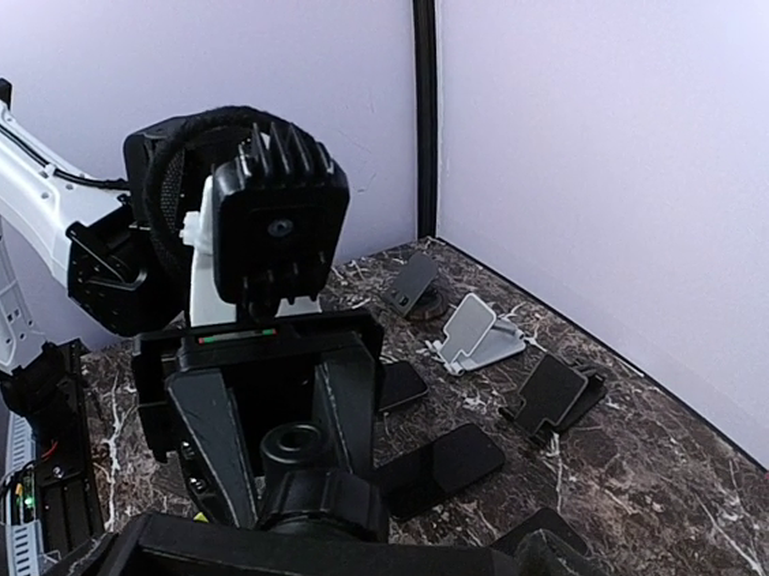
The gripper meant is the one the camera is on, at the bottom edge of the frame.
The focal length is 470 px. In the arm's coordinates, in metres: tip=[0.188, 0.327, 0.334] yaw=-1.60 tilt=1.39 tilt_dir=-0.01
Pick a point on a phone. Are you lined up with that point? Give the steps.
Phone: at (428, 475)
Spot straight below the gripper: (321, 565)
Gap right in the picture ≈ 0.094 m
Gap up in the picture ≈ 0.246 m
Picture right, in the arm's axes = (cos(yaw), sin(yaw)) = (cos(-1.60), sin(-1.60)) = (-0.029, -1.000)
Picture up, in the arm's axes = (-sin(yaw), cos(yaw)) = (1.000, -0.029)
Move = gap right × picture right + gap up × picture up = 0.094 × (-0.029, -1.000) + 0.246 × (1.000, -0.029) = (0.243, -0.101) m
Target = tip + move = (0.188, 0.327) + (0.243, -0.101) = (0.431, 0.226) m
Length of the move = √(0.243² + (-0.101)²) = 0.263 m
Lined up (within 0.02 m)? 0.263 ≥ 0.02, so no
